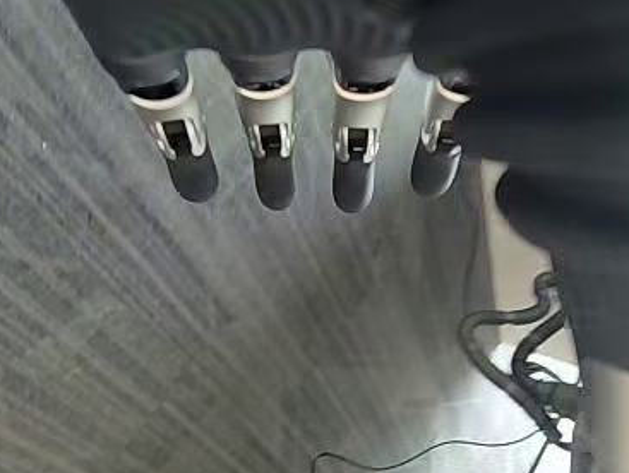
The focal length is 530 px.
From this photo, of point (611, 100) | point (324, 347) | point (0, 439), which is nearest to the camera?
point (611, 100)

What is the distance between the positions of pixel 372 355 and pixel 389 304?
6.03 inches

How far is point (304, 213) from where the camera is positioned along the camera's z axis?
112.3 cm

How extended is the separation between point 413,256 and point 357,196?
133.6 cm

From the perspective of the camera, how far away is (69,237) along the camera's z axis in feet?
2.561

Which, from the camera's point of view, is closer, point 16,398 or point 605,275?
point 605,275

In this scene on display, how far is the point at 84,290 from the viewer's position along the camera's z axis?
0.809 metres

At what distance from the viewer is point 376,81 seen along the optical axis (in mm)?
124

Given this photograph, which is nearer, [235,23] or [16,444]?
[235,23]

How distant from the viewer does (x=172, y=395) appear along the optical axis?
960 millimetres

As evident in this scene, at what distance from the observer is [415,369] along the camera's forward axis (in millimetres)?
1679

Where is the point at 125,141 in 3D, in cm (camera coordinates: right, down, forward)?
(-26.3, -12.8, 81.6)

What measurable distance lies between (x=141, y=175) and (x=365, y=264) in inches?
24.96

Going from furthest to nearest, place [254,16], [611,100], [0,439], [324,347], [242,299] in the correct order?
1. [324,347]
2. [242,299]
3. [0,439]
4. [254,16]
5. [611,100]

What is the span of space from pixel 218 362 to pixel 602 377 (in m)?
1.013

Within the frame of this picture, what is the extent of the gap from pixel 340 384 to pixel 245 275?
19.34 inches

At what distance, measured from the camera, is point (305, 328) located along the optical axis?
1.205 meters

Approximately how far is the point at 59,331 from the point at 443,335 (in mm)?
1284

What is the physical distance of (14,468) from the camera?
2.546 ft

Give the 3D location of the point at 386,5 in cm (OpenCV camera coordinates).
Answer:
(0.8, -2.6, 6.6)

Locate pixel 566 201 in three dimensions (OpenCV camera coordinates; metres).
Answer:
(0.028, -0.004, 0.060)

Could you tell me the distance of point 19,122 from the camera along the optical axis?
0.716 metres

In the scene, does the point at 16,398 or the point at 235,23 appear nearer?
the point at 235,23
